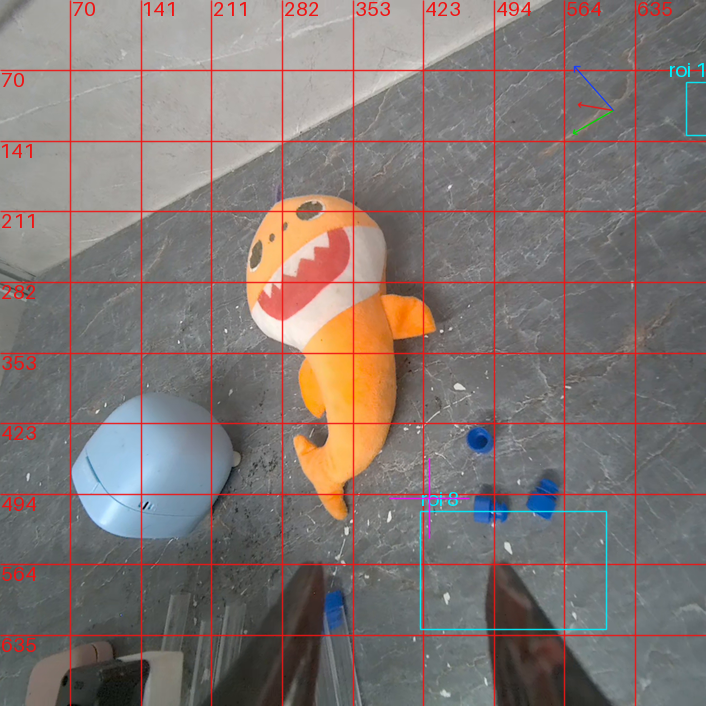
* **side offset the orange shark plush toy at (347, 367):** left 0.044 m
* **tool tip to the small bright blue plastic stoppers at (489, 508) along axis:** 0.119 m
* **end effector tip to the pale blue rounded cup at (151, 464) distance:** 0.266 m
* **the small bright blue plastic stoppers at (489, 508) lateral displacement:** right 0.049 m
